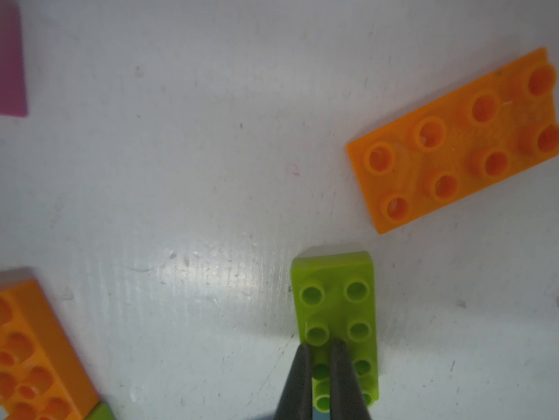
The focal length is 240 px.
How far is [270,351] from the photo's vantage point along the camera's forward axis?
10.7cm

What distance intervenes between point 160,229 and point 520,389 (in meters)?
0.180

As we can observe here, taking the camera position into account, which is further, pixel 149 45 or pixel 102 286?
pixel 102 286

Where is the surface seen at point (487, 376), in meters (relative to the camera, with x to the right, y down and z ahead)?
(0.099, 0.074, 0.105)

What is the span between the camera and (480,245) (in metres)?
0.090

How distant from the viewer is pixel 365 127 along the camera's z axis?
0.081 metres

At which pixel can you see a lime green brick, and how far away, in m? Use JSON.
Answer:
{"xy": [334, 290], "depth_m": 0.089}

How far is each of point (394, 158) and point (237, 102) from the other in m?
0.055

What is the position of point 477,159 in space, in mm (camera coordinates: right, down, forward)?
(65, -15, 73)

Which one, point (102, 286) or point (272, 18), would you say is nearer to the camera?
point (272, 18)

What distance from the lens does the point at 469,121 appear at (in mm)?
70

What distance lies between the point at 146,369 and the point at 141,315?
0.028 meters

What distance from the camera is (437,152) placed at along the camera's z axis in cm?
7.4

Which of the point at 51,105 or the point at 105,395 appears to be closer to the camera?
the point at 51,105

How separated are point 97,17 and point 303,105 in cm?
6.9

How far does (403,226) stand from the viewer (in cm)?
8.9

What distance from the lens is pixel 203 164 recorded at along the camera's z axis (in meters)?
0.087

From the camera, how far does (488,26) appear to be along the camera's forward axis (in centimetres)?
7.2
